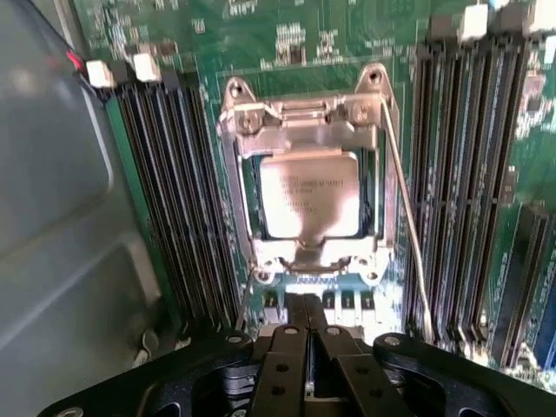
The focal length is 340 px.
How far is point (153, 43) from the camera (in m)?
0.143
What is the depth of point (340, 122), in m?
0.140
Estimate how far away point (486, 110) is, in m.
0.133
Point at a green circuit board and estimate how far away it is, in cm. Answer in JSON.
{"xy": [347, 36], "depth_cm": 13.1}
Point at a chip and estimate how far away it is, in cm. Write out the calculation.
Location: (308, 192)
Edges: (261, 202), (359, 194)
Size in pixels = sqrt((359 - 261)**2 + (202 - 194)**2) = 98 px
Actual size ~ 4.4 cm
Depth = focal length * actual size / size in pixels = 340 * 4.4 / 98 = 15.3 cm
